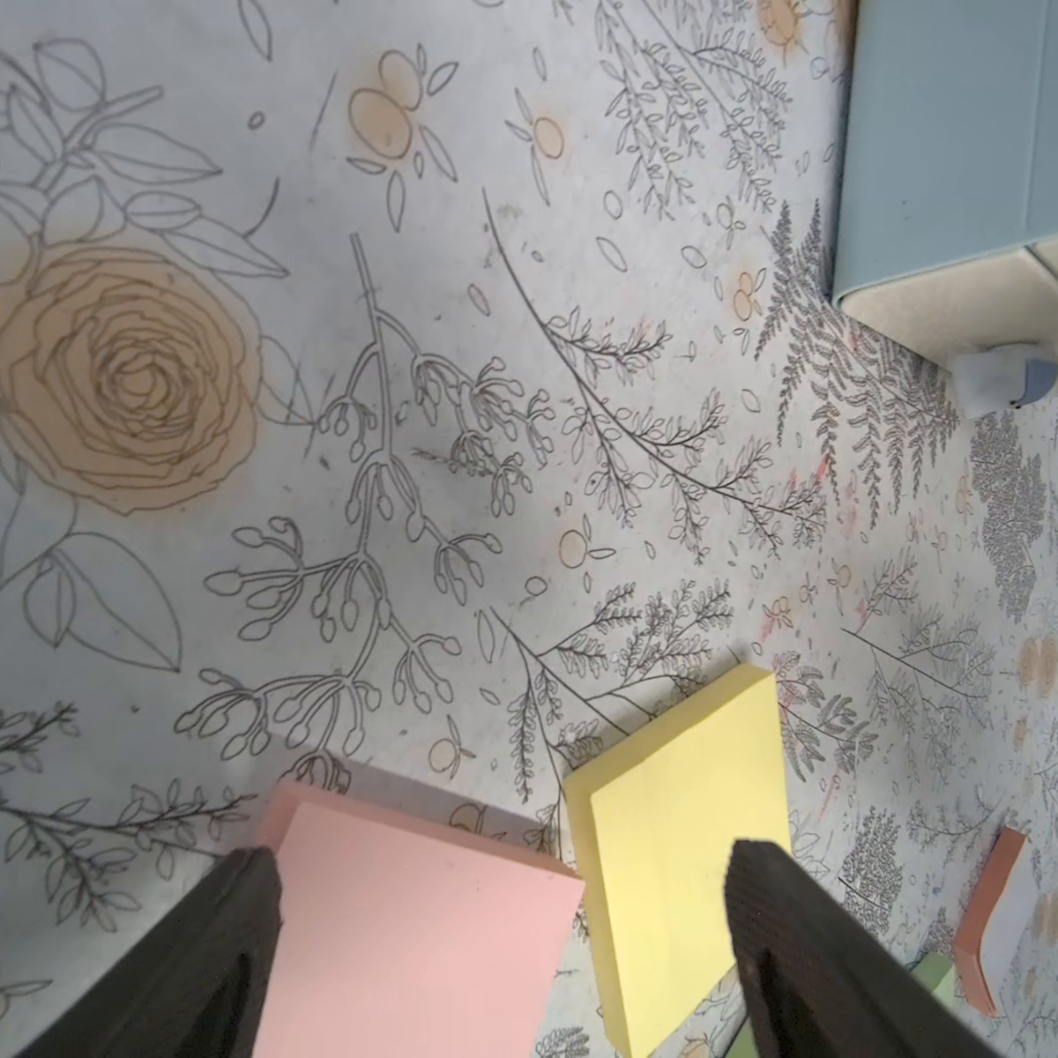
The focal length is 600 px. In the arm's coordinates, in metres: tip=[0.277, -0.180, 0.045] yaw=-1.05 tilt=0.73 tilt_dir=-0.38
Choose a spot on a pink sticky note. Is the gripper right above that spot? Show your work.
Pink sticky note: at (427, 916)
Going straight down, the gripper lands at: (395, 784)
Error right in the picture ≈ 0.005 m
Error up in the picture ≈ -0.026 m
Picture right, in the arm's axes = (cos(yaw), sin(yaw)) = (cos(-1.05), sin(-1.05)) = (0.498, -0.867)
Picture up, in the arm's axes = (-sin(yaw), cos(yaw)) = (0.867, 0.498)
Move = error right × picture right + error up × picture up = 0.005 × (0.498, -0.867) + (-0.026) × (0.867, 0.498) = (-0.020, -0.017) m
Target = tip + move = (0.277, -0.180) + (-0.020, -0.017) = (0.257, -0.197) m
Distance to move = √((-0.020)² + (-0.017)²) = 0.026 m
Lined up (within 0.02 m)? 0.026 ≥ 0.02, so no
